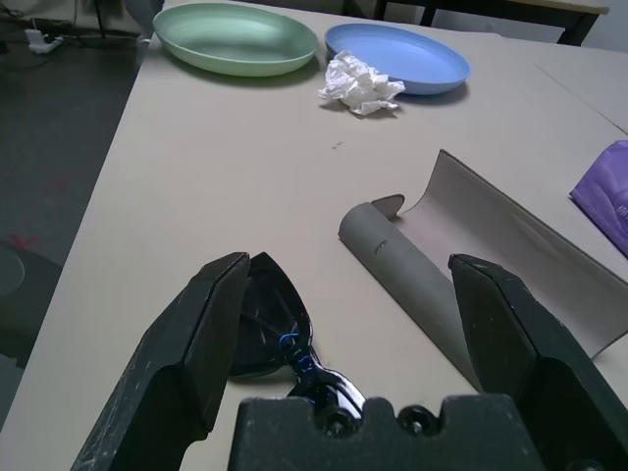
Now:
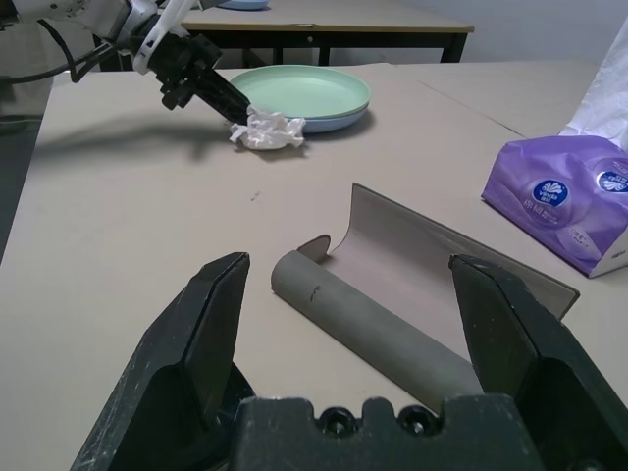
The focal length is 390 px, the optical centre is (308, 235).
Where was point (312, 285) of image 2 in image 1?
[379, 238]
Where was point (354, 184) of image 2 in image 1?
[442, 151]
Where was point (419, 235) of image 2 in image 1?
[497, 215]
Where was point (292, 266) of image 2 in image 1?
[363, 217]
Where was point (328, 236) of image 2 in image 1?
[402, 197]
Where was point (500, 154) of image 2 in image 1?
[605, 152]
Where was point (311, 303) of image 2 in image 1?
[374, 256]
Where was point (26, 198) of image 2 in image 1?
[131, 107]
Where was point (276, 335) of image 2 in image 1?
[335, 277]
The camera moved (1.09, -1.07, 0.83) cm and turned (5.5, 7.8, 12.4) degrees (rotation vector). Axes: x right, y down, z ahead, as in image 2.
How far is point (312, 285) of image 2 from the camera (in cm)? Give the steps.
Same point in image 1: (379, 238)
Lens distortion: small
With the camera's turn undone = (379, 238) rotated by (-5.5, -7.8, -12.4) degrees = (329, 266)
Disparity in y = 266 - 285 = -19 px
Pixels from centre = 266 - 235 = 31 px
Depth = (focal length × move down - pixels from centre × move ahead) / disparity = (390 × (-1.07) - 31 × 0.83) / (-19) = (-417.3 - 25.73) / (-19) = -443.03 / (-19) = 23.3 cm
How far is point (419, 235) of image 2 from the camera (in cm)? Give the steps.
Same point in image 1: (497, 215)
Lens distortion: small
With the camera's turn undone = (497, 215) rotated by (-5.5, -7.8, -12.4) degrees = (431, 220)
Disparity in y = 220 - 235 = -15 px
Pixels from centre = 220 - 235 = -15 px
Depth = (focal length × move down - pixels from centre × move ahead) / disparity = (390 × (-1.07) - (-15) × 0.83) / (-15) = (-417.3 - (-12.45)) / (-15) = -404.85 / (-15) = 27.0 cm
